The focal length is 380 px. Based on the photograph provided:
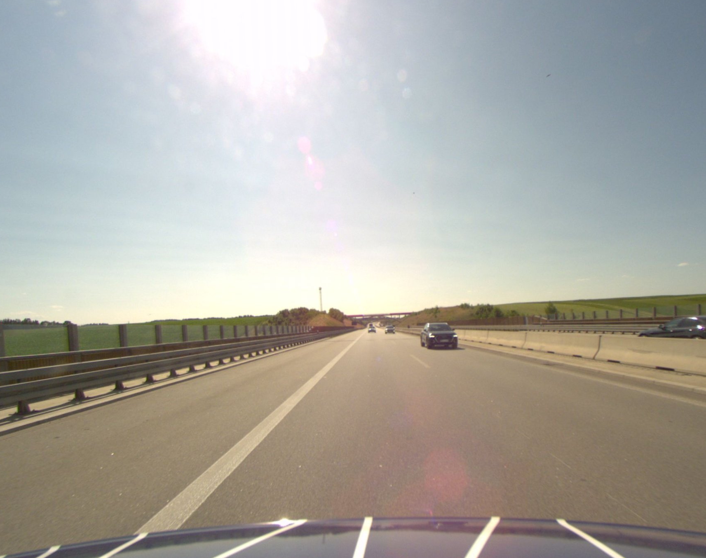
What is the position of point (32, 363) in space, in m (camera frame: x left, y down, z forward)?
(7.15, 1.93, 8.56)

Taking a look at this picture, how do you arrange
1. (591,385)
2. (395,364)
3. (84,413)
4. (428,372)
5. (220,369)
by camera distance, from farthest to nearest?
(395,364) → (220,369) → (428,372) → (591,385) → (84,413)

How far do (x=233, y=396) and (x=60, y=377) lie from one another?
3.49 metres

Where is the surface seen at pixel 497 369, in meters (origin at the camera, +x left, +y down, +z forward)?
(-5.34, 3.32, 13.27)

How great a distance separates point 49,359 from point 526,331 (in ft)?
172

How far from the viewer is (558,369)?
39.7 ft

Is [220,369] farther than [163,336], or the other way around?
[220,369]

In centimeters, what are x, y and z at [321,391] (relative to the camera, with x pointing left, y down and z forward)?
(82, 294, 954)

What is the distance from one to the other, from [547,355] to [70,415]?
52.1 ft

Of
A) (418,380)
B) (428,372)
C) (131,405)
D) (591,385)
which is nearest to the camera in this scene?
(131,405)

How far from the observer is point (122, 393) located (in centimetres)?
968

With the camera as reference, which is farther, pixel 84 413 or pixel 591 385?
pixel 591 385

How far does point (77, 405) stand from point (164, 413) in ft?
7.42

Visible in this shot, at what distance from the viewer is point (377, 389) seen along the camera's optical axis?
930 cm

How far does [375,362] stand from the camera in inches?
655

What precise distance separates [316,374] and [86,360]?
6.56m

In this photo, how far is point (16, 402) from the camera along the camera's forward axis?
21.9ft

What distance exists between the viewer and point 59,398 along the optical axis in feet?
24.6

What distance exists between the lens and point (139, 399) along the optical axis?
9123mm

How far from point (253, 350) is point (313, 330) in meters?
28.5

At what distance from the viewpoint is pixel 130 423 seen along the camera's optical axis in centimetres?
687

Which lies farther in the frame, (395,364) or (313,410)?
(395,364)

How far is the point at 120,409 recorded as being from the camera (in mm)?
8083
